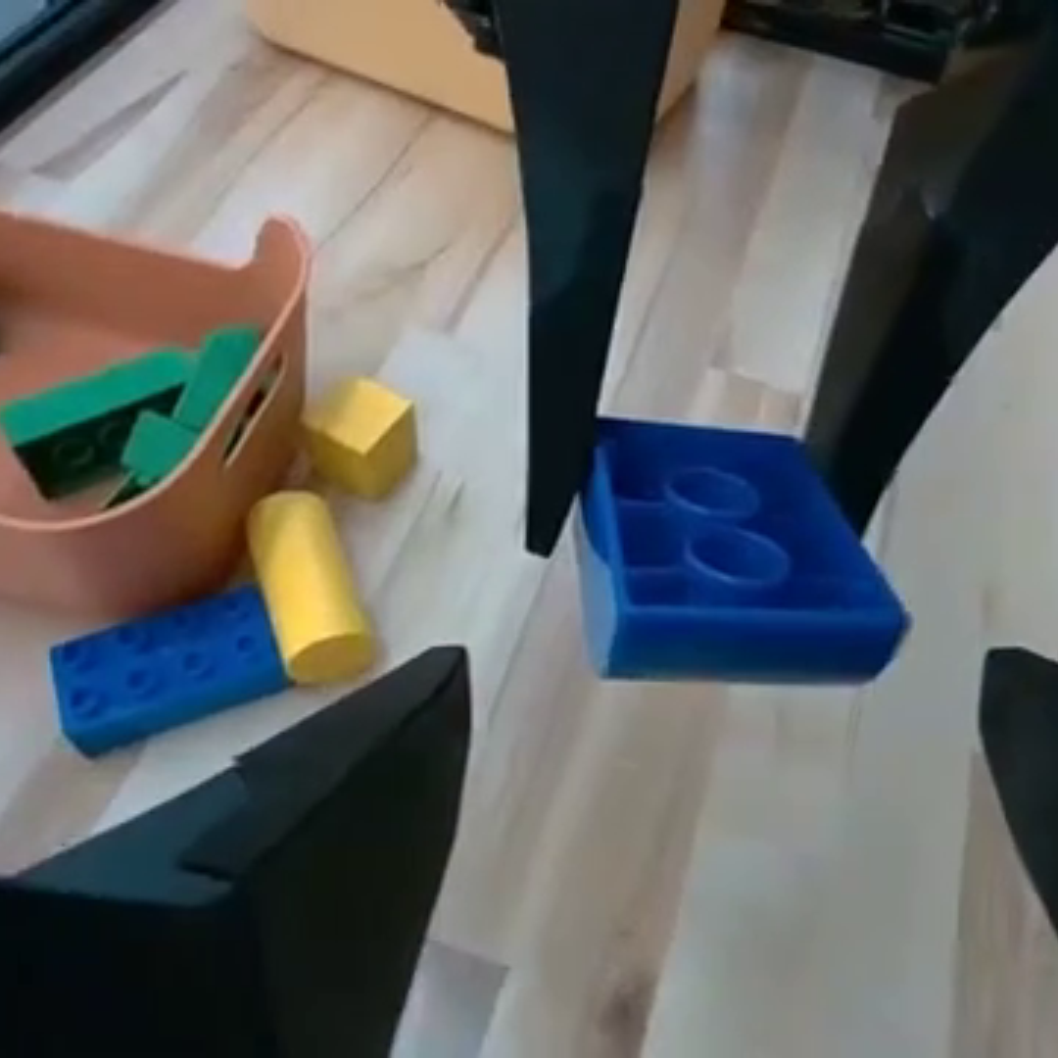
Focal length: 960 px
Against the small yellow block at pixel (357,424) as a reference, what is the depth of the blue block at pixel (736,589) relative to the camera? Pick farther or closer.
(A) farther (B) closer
B
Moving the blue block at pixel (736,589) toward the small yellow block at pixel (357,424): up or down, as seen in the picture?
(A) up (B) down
A
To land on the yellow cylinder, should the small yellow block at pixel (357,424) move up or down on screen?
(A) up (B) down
B
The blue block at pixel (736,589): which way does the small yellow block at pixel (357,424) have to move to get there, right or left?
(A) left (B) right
B
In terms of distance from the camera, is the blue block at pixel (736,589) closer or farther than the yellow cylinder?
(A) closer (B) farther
A
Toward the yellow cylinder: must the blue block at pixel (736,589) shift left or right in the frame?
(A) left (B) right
A
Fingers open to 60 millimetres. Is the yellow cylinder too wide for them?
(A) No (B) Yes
A
